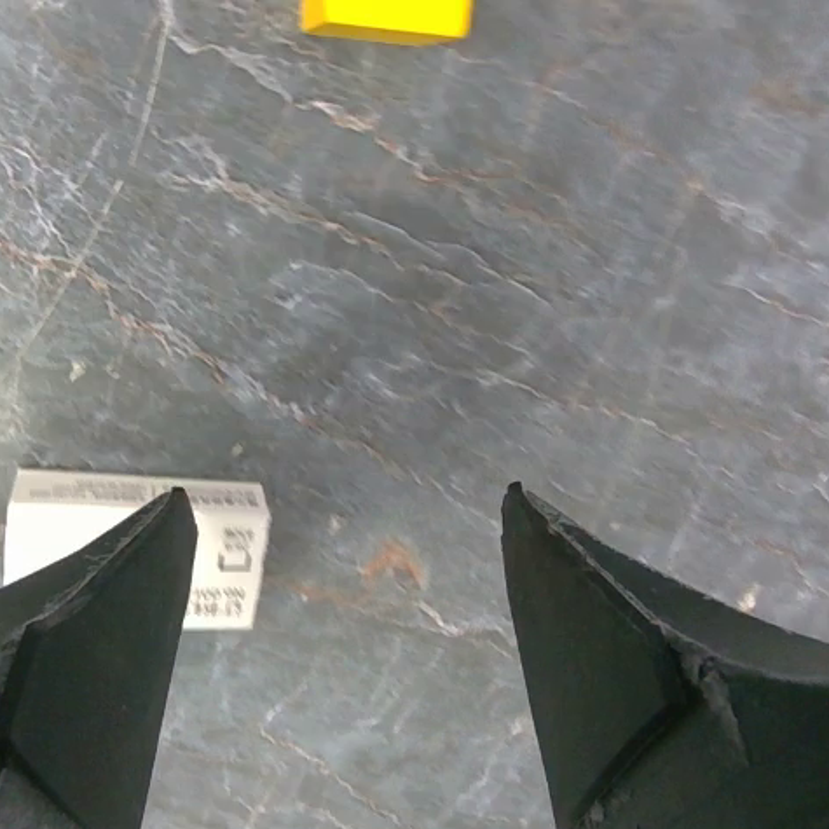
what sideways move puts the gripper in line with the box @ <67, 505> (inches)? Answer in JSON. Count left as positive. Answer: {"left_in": 2.3}
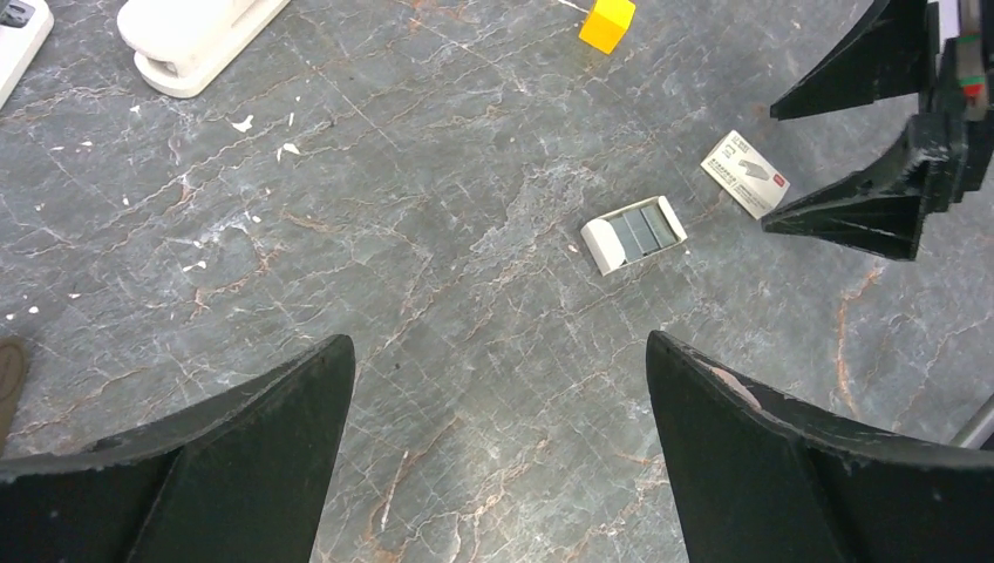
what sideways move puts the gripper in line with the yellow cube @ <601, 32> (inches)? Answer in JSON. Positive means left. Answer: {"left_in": -2.7}
